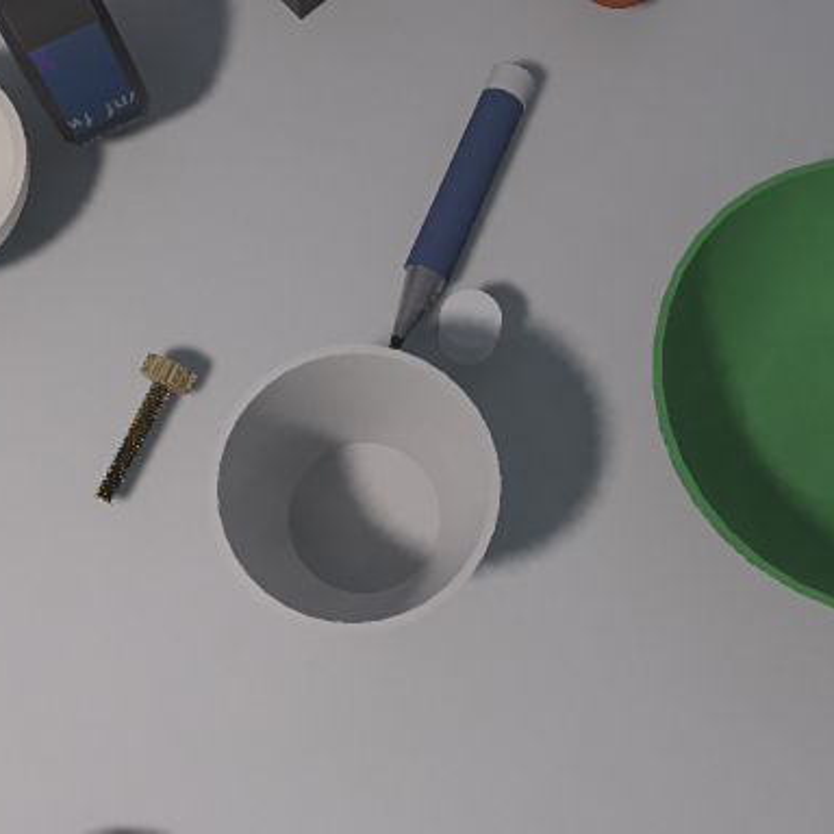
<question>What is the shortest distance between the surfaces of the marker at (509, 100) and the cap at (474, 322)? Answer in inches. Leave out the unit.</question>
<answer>0.2</answer>
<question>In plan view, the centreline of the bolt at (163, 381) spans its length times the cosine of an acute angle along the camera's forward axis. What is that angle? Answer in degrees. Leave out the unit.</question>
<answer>22</answer>
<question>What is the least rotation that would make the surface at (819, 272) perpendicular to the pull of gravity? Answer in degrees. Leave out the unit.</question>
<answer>43</answer>
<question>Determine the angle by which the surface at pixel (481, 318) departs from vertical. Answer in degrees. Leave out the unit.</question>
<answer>90</answer>
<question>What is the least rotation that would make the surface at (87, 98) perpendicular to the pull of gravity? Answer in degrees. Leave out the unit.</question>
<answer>76</answer>
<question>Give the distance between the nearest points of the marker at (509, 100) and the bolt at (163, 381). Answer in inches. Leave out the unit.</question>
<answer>2.8</answer>
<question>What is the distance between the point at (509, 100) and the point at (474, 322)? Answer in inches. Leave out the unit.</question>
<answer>3.7</answer>
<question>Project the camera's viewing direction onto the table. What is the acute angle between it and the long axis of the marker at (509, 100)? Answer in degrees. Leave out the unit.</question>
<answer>21</answer>
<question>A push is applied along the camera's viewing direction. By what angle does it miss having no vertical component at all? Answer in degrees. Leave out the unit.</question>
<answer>77</answer>
